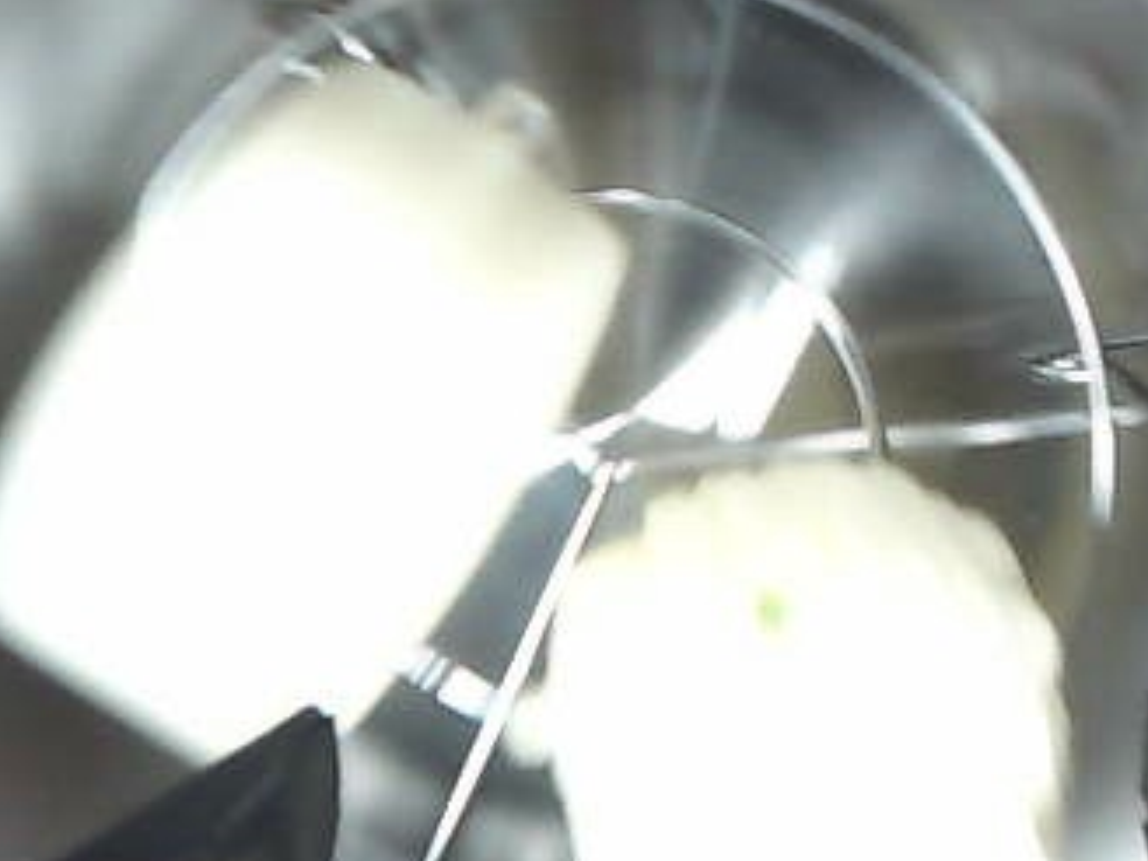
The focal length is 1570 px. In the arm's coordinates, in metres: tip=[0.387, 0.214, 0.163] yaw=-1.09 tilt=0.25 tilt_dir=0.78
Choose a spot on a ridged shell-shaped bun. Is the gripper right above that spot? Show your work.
Ridged shell-shaped bun: at (806, 740)
Where the gripper would land: (763, 676)
Gap right in the picture ≈ 0.004 m
Gap up in the picture ≈ -0.005 m
Picture right, in the arm's axes = (cos(yaw), sin(yaw)) = (cos(-1.09), sin(-1.09)) = (0.462, -0.887)
Picture up, in the arm's axes = (-sin(yaw), cos(yaw)) = (0.887, 0.462)
Move = gap right × picture right + gap up × picture up = 0.004 × (0.462, -0.887) + (-0.005) × (0.887, 0.462) = (-0.003, -0.006) m
Goal = tip + move = (0.387, 0.214) + (-0.003, -0.006) = (0.384, 0.208) m
Length of the move = √((-0.003)² + (-0.006)²) = 0.007 m
Lined up (within 0.02 m)? 0.007 < 0.02, so yes
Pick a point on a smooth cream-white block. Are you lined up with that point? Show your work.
Smooth cream-white block: at (292, 400)
Where the gripper would land: (763, 676)
Gap right in the picture ≈ -0.039 m
Gap up in the picture ≈ 0.026 m
Picture right, in the arm's axes = (cos(yaw), sin(yaw)) = (cos(-1.09), sin(-1.09)) = (0.462, -0.887)
Picture up, in the arm's axes = (-sin(yaw), cos(yaw)) = (0.887, 0.462)
Move = gap right × picture right + gap up × picture up = -0.039 × (0.462, -0.887) + 0.026 × (0.887, 0.462) = (0.005, 0.047) m
Goal = tip + move = (0.387, 0.214) + (0.005, 0.047) = (0.392, 0.261) m
Length of the move = √(0.005² + 0.047²) = 0.047 m
Lined up (within 0.02 m)? 0.047 ≥ 0.02, so no
